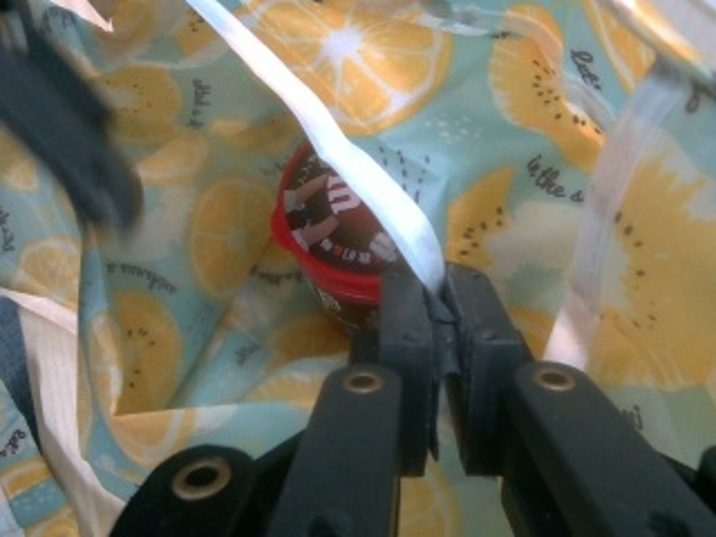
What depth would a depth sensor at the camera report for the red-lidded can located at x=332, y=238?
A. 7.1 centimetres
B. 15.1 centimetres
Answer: B
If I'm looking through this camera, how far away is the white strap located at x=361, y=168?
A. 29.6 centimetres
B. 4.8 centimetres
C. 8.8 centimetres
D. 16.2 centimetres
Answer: C
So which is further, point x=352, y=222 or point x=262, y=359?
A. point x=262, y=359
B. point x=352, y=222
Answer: A
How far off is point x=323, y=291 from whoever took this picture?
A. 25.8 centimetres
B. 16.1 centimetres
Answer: B
